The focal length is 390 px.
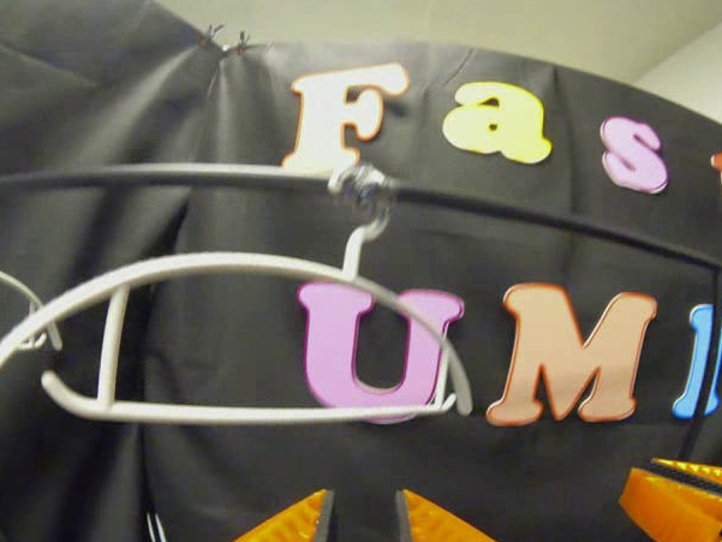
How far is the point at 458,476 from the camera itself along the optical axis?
587 millimetres

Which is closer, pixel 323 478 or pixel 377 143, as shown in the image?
pixel 323 478

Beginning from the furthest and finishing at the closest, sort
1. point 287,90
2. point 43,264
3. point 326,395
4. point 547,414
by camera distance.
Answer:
1. point 287,90
2. point 326,395
3. point 547,414
4. point 43,264

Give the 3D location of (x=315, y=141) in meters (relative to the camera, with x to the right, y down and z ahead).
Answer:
(-0.094, -0.307, 0.750)

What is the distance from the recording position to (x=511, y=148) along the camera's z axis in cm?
67.2

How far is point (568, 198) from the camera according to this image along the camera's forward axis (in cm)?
63.8

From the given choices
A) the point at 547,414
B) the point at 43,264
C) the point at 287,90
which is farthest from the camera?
the point at 287,90

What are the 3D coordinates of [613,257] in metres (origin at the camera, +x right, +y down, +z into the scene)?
(0.449, -0.041, 0.582)

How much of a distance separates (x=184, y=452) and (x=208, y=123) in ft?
2.803

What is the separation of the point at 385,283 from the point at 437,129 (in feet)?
1.203

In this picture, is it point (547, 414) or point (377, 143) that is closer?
point (547, 414)

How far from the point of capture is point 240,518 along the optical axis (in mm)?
613

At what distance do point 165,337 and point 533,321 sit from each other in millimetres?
713

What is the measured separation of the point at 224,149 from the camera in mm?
802

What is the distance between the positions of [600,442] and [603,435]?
1.7cm

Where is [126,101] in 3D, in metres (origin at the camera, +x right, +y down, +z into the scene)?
(-0.464, -0.403, 0.596)

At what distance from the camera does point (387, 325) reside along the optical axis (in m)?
0.692

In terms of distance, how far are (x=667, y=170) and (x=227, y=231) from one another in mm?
962

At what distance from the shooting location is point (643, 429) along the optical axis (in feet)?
1.743

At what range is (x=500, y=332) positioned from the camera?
1.995ft

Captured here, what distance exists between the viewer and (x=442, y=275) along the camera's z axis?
64.2 cm

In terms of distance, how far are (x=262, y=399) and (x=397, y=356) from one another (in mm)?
278

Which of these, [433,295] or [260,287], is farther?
[260,287]
